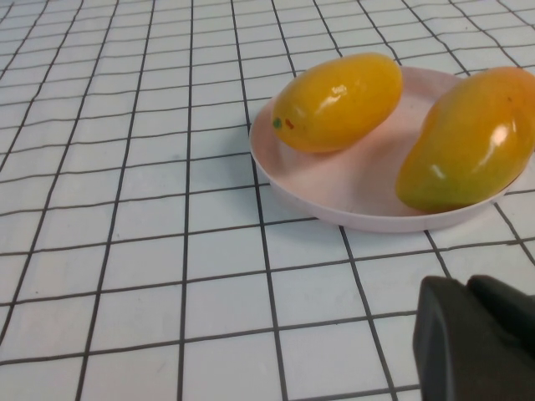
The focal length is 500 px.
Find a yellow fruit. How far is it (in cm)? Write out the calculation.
Position in the image: (344, 96)
Edges: (315, 66), (361, 137)
Size in the image = √((361 - 315)² + (137 - 66)²) = 85 px
Real size ≈ 5.7 cm
Distance from the camera = focal length · real size / size in the image = 500 · 5.7 / 85 = 33.5 cm
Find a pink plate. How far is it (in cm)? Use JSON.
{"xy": [344, 188], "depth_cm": 33.5}
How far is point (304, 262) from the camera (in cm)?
29.1
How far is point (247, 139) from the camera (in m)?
0.395
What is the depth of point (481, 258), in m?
0.281
